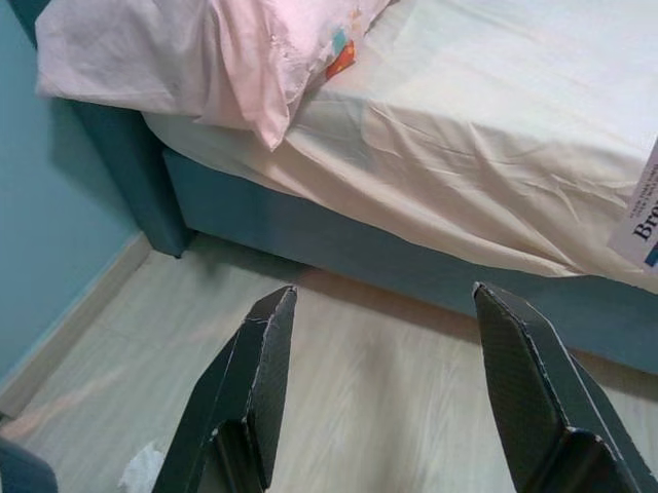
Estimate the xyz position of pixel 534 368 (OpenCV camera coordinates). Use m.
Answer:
(0.036, 0.023, 0.077)

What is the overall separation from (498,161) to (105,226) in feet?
2.354

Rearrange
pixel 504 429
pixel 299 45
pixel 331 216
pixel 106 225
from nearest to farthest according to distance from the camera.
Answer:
pixel 504 429 → pixel 299 45 → pixel 331 216 → pixel 106 225

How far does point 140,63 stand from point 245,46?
155 millimetres

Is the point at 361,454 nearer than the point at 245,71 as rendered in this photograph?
No

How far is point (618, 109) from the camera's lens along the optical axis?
53.4cm

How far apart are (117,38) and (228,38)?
0.152 m

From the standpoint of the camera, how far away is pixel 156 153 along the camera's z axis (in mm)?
716

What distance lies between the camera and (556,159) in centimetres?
48.0

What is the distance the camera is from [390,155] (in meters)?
0.535

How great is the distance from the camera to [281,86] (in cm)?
42.8

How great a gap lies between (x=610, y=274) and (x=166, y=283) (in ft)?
2.647

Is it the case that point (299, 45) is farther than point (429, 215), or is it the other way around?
point (429, 215)

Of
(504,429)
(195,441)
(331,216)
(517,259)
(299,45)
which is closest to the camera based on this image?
(195,441)

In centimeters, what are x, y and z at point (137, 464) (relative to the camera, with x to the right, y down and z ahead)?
(-33.2, 36.7, 67.7)

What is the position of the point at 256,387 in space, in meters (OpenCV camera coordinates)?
(-0.015, 0.026, 0.074)

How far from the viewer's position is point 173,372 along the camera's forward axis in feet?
2.537

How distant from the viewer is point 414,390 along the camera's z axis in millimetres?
760

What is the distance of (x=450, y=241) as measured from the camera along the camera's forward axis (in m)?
0.580

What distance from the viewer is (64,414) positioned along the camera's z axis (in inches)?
28.43

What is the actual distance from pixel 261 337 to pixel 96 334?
877 mm

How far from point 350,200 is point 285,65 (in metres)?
0.220

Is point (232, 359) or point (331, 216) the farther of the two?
point (331, 216)
